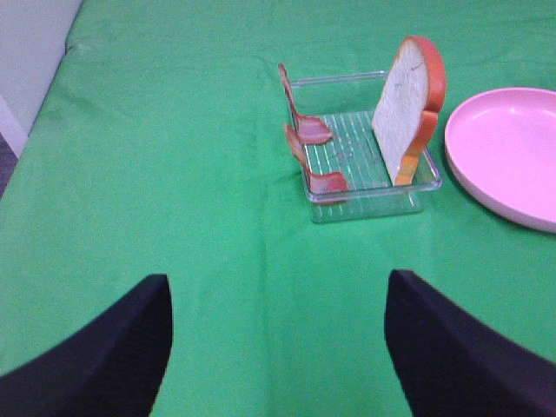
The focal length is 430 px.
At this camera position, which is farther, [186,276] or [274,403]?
[186,276]

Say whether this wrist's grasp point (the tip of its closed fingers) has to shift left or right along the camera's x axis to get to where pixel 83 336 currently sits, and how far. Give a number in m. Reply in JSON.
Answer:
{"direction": "left", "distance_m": 0.038}

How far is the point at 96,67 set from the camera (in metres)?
0.651

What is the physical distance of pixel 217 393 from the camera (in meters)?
0.345

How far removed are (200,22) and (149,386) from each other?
2.353 ft

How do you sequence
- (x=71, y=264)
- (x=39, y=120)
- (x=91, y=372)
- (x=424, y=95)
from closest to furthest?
(x=91, y=372) → (x=424, y=95) → (x=71, y=264) → (x=39, y=120)

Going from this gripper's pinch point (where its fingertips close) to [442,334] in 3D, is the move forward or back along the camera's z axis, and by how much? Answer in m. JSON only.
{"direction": "back", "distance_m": 0.035}

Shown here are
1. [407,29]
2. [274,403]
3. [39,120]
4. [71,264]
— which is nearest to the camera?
[274,403]

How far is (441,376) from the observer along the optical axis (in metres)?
0.087

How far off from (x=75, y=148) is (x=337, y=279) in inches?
14.19

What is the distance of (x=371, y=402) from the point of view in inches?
13.30

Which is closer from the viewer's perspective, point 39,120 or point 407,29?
point 39,120

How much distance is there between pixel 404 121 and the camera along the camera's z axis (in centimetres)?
44.2

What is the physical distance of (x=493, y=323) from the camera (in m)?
0.376

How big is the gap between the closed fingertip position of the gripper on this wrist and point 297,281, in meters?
0.292

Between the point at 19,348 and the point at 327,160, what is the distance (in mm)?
358

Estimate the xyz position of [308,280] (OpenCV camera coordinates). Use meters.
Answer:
(0.031, 0.086, 0.408)

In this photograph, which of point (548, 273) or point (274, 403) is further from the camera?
point (548, 273)

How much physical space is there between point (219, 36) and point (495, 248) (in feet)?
1.689

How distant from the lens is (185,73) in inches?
24.99

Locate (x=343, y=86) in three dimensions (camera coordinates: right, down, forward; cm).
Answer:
(8.5, -13.1, 54.3)

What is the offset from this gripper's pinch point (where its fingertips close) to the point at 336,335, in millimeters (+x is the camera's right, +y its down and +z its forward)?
(52, 95, 252)

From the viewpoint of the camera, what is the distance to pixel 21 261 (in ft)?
1.414

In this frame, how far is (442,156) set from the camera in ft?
1.661

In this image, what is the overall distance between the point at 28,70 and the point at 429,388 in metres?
0.641

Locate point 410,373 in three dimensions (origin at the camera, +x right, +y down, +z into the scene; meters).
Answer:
(0.032, 0.044, 0.104)

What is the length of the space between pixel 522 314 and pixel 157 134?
0.444 m
